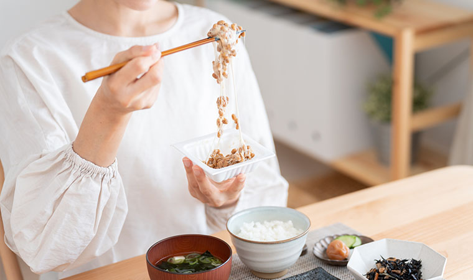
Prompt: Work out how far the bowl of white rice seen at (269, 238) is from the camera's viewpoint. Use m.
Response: 1.28 m.

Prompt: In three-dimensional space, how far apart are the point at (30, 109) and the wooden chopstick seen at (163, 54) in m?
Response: 0.31 m.

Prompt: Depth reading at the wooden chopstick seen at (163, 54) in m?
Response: 1.21 m.

